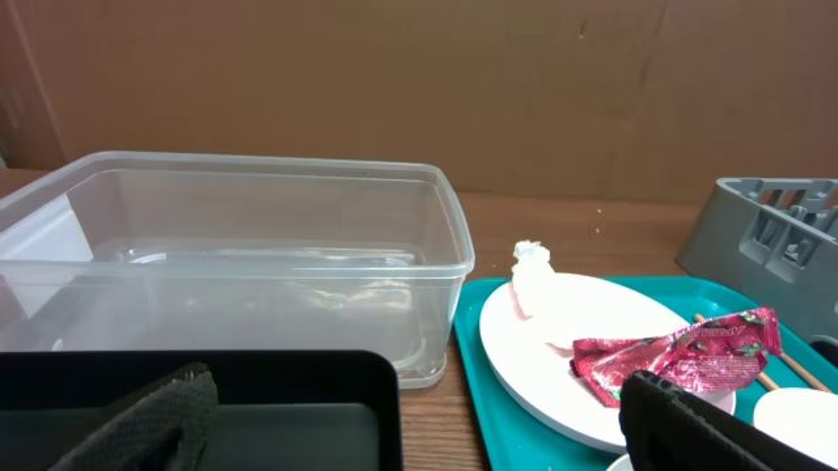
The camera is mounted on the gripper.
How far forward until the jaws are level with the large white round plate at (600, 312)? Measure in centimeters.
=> Around 24.2cm to go.
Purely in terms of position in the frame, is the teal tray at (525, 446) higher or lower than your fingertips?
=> The teal tray at (525, 446) is lower in the frame.
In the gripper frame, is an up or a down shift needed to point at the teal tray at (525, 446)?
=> Move down.
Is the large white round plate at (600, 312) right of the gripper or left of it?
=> Right.
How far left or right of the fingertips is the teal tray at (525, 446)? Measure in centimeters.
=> Something like 6.7cm right.
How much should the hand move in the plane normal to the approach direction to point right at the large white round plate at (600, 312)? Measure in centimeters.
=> Go 16.2cm right and 15.5cm down.
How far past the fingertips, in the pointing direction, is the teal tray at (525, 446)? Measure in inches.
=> Around 4.4in forward.
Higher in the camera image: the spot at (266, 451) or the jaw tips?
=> The jaw tips are higher in the camera image.
